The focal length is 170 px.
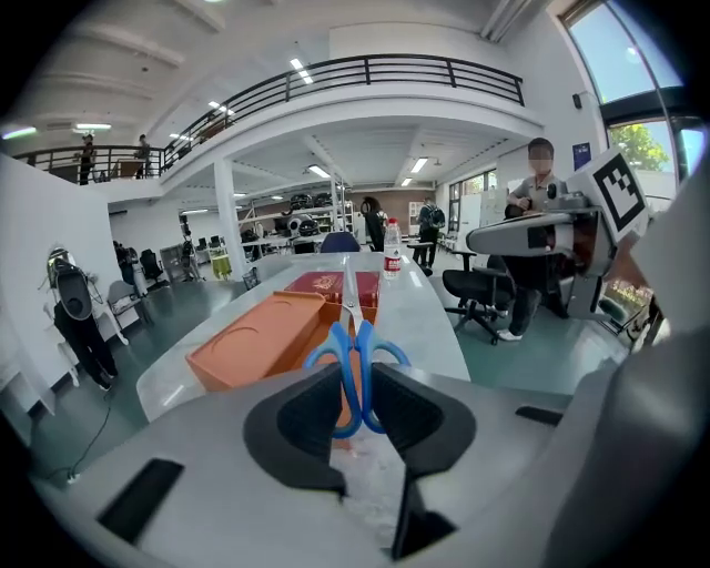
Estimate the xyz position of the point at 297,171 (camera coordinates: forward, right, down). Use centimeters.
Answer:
(396.4, -158.5, -308.0)

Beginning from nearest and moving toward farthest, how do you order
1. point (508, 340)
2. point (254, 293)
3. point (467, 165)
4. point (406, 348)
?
1. point (406, 348)
2. point (254, 293)
3. point (508, 340)
4. point (467, 165)

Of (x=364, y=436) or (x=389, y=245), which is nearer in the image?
(x=364, y=436)

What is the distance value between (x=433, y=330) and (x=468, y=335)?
1322 millimetres

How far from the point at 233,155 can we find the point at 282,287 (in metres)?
3.241

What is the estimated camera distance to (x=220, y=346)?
0.217 m

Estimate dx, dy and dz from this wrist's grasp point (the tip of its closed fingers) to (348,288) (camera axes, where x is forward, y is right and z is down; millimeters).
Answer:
(48, -14, -48)

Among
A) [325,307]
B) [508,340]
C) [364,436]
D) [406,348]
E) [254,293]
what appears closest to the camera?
[364,436]

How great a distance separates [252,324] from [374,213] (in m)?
1.389

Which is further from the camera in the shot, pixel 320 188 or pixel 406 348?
pixel 320 188

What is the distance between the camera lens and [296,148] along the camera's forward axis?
2696 mm

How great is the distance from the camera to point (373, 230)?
59.02 inches

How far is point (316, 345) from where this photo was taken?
323 millimetres

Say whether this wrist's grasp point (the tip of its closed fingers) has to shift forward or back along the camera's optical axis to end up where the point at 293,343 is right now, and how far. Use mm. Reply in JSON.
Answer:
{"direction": "forward", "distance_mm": 148}

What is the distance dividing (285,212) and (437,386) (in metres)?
2.834

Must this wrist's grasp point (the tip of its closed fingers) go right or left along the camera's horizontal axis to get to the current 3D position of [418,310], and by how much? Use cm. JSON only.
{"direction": "right", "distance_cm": 16.0}

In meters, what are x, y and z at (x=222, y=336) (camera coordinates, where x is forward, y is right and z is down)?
(0.240, -0.232, 0.093)

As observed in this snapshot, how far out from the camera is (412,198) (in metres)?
5.331

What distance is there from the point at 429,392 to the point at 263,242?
320.8cm

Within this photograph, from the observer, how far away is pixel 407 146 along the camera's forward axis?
116.15 inches

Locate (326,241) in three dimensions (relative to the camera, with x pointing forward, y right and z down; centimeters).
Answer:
(183.8, -32.6, -47.6)

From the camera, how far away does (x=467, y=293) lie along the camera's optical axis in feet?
3.439

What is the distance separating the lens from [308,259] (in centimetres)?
105.8

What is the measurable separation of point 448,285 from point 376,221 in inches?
32.27

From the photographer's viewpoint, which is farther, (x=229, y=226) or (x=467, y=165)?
(x=467, y=165)

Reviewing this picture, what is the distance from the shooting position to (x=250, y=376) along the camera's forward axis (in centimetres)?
17.9

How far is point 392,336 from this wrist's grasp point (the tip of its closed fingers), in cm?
24.6
